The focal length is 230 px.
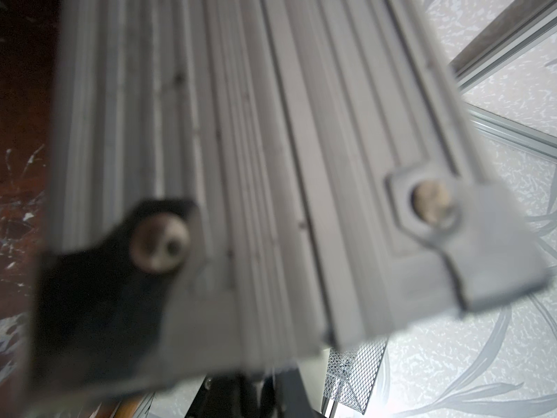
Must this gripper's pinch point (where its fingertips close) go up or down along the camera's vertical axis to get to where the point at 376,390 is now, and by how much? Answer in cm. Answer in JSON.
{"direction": "down", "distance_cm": 32.1}

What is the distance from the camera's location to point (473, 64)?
0.42 meters

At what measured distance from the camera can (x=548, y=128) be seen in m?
0.52

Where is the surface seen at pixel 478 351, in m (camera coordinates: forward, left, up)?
(0.535, -0.444, -0.298)

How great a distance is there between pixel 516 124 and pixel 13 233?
0.81 metres

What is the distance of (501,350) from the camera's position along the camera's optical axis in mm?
537

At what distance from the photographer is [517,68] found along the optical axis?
0.43 m

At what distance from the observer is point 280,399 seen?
6.3cm

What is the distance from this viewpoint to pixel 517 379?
535 mm

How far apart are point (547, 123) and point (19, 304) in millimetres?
841

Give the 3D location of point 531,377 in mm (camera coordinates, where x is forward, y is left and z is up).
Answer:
(536, -560, -350)

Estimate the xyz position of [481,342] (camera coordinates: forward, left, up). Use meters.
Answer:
(0.536, -0.452, -0.279)

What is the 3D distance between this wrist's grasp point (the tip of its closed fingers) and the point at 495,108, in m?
0.69

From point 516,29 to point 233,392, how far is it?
0.55m

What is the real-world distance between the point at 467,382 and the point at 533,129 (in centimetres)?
54.6

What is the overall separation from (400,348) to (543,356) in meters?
0.32

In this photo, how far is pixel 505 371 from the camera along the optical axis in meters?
0.54

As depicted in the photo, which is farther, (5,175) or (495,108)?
(495,108)

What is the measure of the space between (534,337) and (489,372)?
12.8cm

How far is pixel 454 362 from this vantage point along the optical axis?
1.744 feet

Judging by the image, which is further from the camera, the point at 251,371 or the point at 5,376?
the point at 5,376

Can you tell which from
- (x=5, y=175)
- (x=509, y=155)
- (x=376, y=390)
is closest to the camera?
(x=5, y=175)

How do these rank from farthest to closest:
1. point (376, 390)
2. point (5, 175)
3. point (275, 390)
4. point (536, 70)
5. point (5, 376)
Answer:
point (376, 390) → point (536, 70) → point (5, 376) → point (5, 175) → point (275, 390)

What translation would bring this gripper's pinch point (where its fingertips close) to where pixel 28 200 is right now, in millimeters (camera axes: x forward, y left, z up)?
(17, 122, 54)

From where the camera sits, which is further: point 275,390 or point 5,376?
point 5,376

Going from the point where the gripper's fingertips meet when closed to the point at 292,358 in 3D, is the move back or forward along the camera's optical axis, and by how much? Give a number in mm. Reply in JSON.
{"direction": "back", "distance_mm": 50}

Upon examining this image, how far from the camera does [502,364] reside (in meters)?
0.54
